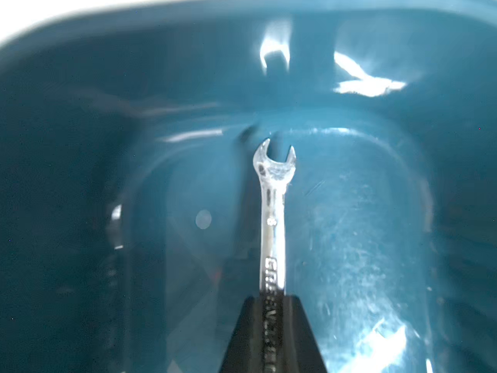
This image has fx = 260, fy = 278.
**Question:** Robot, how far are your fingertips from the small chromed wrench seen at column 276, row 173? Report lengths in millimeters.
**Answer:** 47 millimeters

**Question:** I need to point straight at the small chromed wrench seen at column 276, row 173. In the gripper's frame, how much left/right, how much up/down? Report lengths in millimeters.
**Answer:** right: 1 millimeter, up: 37 millimeters

